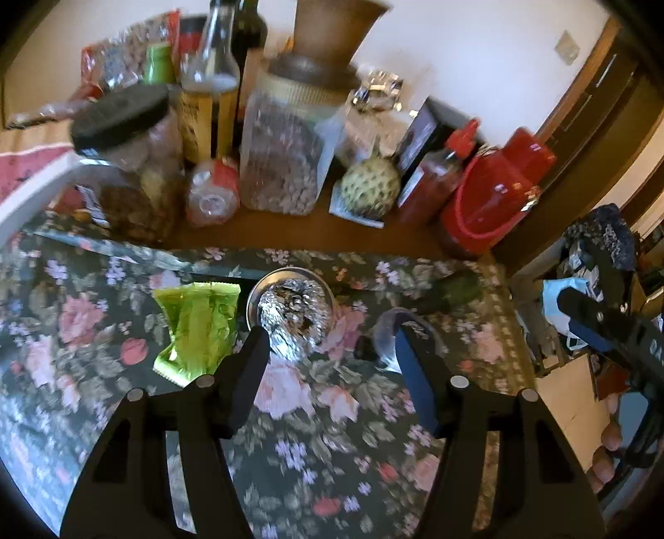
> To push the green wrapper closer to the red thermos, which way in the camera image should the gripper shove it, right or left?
right
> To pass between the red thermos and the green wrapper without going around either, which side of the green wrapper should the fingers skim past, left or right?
right
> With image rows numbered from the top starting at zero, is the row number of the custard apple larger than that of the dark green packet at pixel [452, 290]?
no
